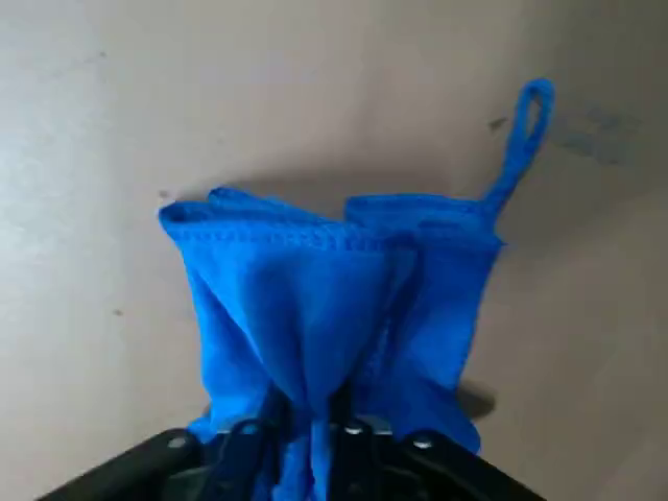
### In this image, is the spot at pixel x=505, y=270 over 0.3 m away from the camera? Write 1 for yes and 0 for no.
0

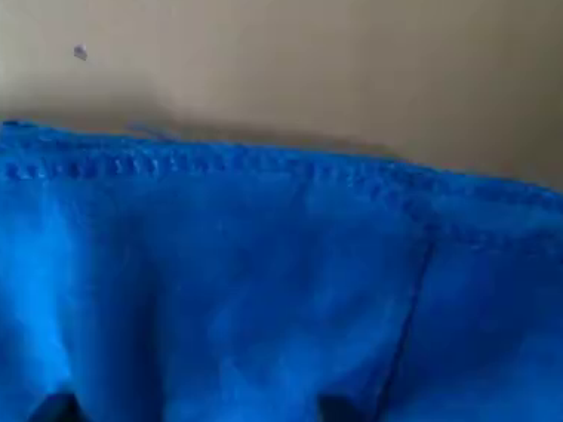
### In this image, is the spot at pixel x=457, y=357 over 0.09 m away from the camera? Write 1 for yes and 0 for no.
1

